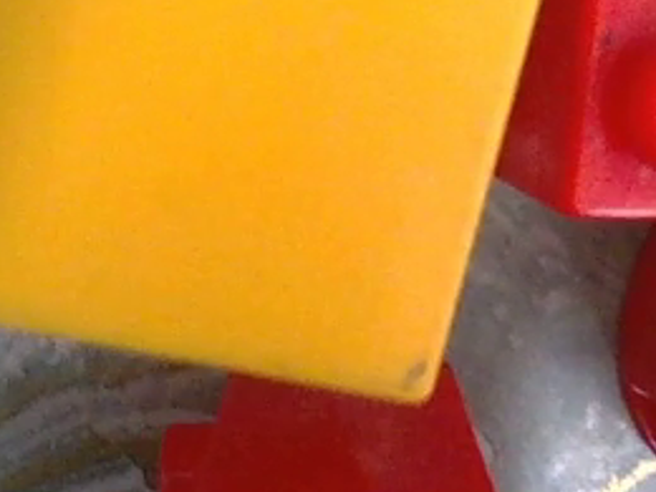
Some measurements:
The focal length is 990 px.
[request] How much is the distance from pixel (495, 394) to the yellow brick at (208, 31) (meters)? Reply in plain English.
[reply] distance from pixel (495, 394) to the yellow brick at (208, 31) is roughly 0.052m
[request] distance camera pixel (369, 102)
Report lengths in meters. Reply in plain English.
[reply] The range from the camera to pixel (369, 102) is 0.051m.
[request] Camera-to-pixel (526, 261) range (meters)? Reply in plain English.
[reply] Along the camera's viewing axis, pixel (526, 261) is 0.087m out.
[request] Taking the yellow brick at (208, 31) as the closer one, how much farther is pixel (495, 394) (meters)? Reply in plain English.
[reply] Along the optical axis, pixel (495, 394) is offset behind the yellow brick at (208, 31) by 0.041m.
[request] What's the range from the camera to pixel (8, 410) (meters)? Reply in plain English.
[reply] The estimated depth of pixel (8, 410) from the camera is 0.085m.
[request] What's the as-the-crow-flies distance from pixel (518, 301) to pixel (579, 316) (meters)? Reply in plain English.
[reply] distance from pixel (518, 301) to pixel (579, 316) is roughly 0.006m
